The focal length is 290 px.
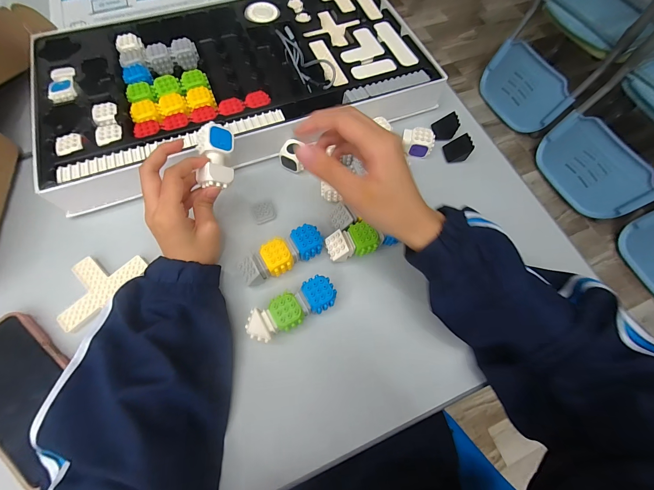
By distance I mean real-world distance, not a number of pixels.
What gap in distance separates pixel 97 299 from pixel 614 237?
1560 millimetres

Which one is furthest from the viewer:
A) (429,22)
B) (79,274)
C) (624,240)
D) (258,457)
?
(429,22)

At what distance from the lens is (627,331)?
0.27m

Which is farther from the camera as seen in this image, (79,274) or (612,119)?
(612,119)

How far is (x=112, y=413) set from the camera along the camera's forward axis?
235mm

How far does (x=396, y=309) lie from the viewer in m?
0.33

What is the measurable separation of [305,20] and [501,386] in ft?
1.89

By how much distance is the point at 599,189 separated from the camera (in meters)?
1.05

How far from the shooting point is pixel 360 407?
30.9cm

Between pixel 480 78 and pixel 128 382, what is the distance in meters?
1.75

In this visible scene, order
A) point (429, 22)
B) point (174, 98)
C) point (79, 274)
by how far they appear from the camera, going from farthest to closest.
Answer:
point (429, 22)
point (174, 98)
point (79, 274)

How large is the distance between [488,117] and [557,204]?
49.7 centimetres

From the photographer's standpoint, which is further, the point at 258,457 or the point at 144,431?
the point at 258,457

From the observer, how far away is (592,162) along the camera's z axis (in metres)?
1.03

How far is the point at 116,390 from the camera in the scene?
0.25 meters

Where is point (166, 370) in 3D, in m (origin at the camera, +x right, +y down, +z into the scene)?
(-0.146, 0.115, 0.262)

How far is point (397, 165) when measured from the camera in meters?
0.23

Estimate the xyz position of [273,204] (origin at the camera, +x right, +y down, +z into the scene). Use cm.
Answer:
(-7.1, -5.4, 38.3)

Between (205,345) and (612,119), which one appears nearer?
(205,345)

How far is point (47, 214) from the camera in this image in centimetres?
37.1

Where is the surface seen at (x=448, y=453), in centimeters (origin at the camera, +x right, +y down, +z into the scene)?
(17.3, 29.5, 40.7)

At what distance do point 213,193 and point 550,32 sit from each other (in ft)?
6.09

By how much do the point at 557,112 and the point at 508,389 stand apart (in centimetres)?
129.0
